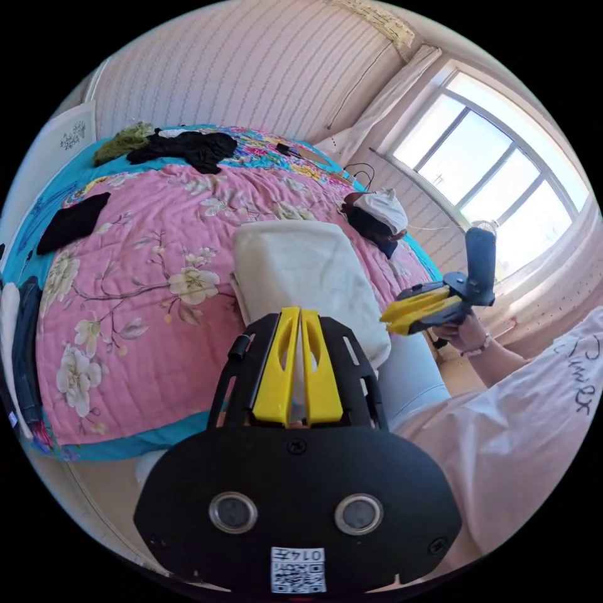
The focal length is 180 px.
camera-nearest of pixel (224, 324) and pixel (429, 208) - pixel (224, 324)
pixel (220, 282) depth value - 13 in
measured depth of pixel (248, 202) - 20 in
